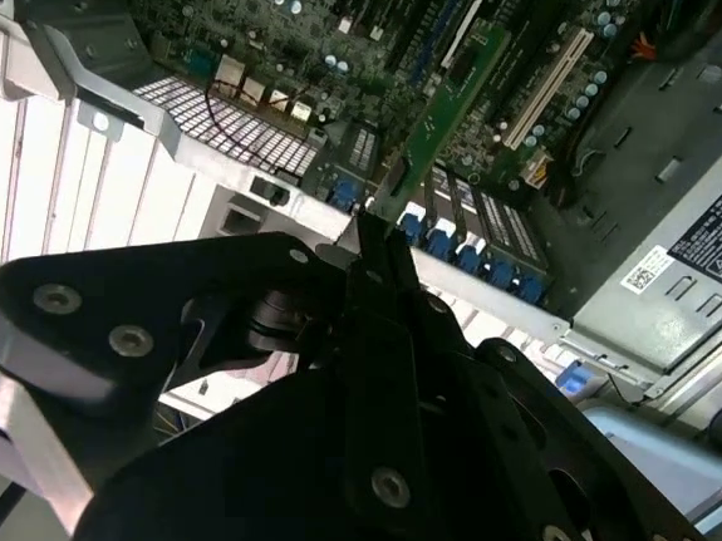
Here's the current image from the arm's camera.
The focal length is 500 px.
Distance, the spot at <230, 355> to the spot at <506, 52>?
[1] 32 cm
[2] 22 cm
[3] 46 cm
1
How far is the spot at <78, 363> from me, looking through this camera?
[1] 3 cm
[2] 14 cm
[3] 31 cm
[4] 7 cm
4
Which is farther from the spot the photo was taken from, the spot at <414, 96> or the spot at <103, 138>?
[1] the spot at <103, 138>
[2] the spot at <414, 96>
1
